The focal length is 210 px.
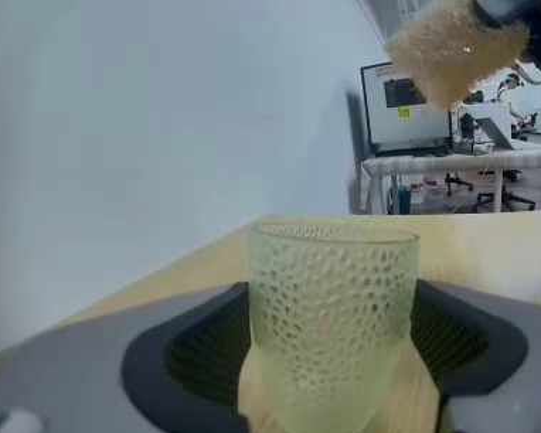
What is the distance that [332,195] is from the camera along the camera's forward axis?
2.743ft

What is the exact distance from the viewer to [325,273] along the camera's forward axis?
2.49 inches

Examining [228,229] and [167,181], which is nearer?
[167,181]

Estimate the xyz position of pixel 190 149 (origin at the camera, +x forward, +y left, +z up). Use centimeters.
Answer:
(38.0, 14.9, 11.7)

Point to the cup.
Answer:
[330, 326]

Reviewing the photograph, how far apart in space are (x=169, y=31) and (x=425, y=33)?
42.2 cm

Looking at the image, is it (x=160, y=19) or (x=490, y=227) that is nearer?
(x=490, y=227)

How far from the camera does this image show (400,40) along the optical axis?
81mm

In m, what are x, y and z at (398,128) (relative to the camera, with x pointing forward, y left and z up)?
(0.809, -0.586, 0.407)

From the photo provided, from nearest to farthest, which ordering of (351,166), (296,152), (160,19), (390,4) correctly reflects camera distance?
1. (160,19)
2. (296,152)
3. (351,166)
4. (390,4)

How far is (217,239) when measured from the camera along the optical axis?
442mm

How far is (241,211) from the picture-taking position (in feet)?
1.604

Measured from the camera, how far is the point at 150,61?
292mm

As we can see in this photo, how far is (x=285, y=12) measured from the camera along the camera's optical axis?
1.664 feet

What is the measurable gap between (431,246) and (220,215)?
0.379m

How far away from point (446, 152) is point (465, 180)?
218.3 centimetres

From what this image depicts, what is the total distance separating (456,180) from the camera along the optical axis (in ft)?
6.557

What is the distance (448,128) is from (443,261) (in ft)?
2.955
